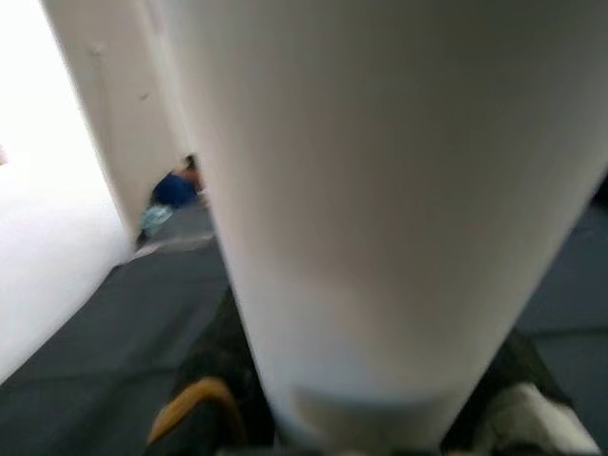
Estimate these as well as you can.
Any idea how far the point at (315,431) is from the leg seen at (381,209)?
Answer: 4.4 centimeters.
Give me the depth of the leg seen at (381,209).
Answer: 4.1 centimeters.
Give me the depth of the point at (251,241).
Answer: 5.1 centimeters.
